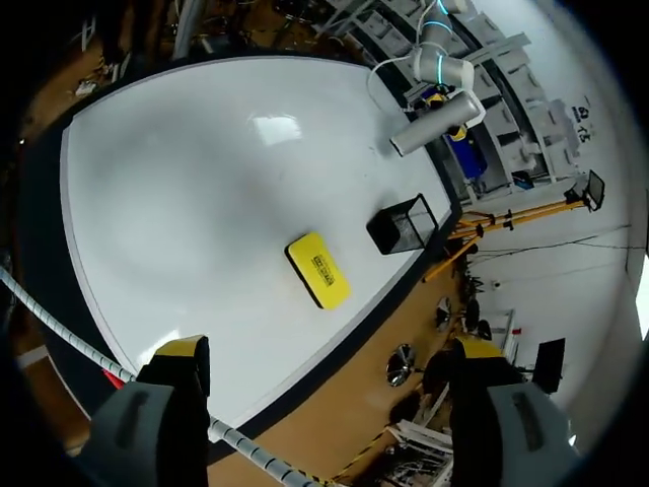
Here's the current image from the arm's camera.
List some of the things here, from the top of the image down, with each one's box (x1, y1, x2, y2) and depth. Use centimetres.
black mesh pen holder: [366, 194, 439, 255]; 32.3 cm
yellow whiteboard eraser: [285, 232, 351, 309]; 29.3 cm

